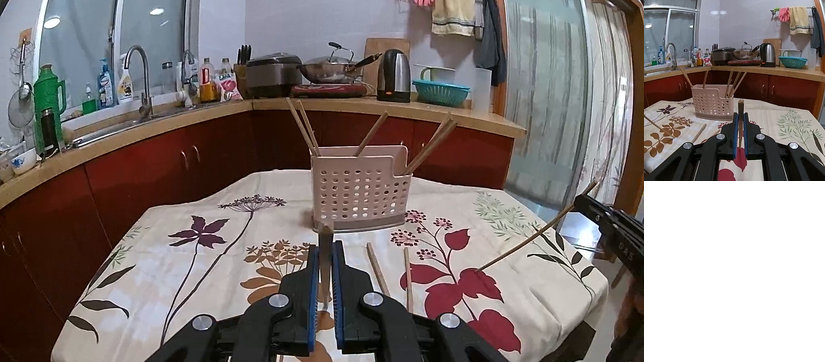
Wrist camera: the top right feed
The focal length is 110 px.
whats closer to the camera pixel <773, 22> or the pale pink perforated utensil holder at <713, 105>
Looks like the pale pink perforated utensil holder at <713, 105>.
whats closer to the camera the floral-cloth table at <792, 133> or pixel <658, 45>
Looks like the floral-cloth table at <792, 133>.
whats closer to the camera pixel <736, 102> or pixel <673, 15>
Looks like pixel <736, 102>.
whats closer to the camera pixel <758, 33> or pixel <791, 42>
Looks like pixel <791, 42>.
If you stretched a string from the pale pink perforated utensil holder at <713, 105> straight to the floral-cloth table at <792, 133>, how long would it be (millimetres)?
Around 339 mm, point to point.
Estimate how far from the lens pixel <781, 135> is. Report lengths in millimetres.
I'd say 330 mm.
What's the length of the vector from pixel <658, 45> to pixel <781, 135> (millimetres)?
Roughly 1862 mm.
how far away is pixel <736, 102> from pixel <758, 33>
Report lengths in millimetres.
They're about 1113 mm apart.
